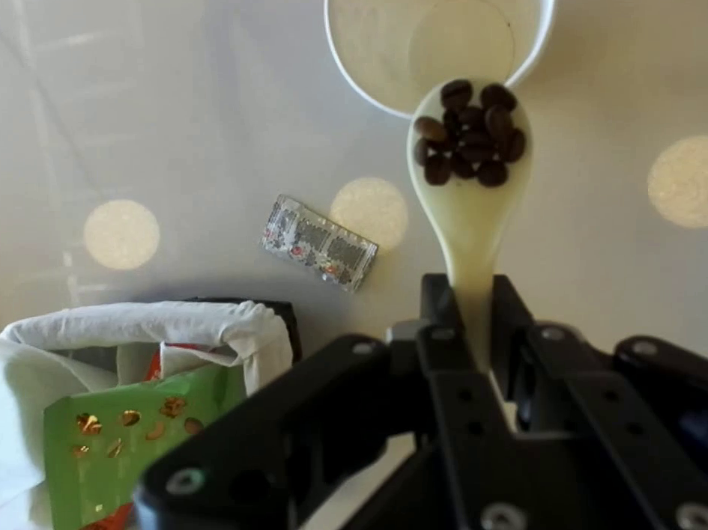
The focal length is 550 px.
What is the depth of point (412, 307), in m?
0.351
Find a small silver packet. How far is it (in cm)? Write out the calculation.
Location: (319, 242)
Edge pixels: (269, 218), (369, 271)
Size in the image = √((369 - 269)² + (271 - 218)²) = 113 px
Actual size ≈ 7.5 cm
Distance from the camera = focal length · actual size / size in the image = 550 · 7.5 / 113 = 36.5 cm
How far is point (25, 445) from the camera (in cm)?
31.2
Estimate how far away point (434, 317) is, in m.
0.143
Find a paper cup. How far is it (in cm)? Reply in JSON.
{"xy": [375, 46], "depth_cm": 26.7}
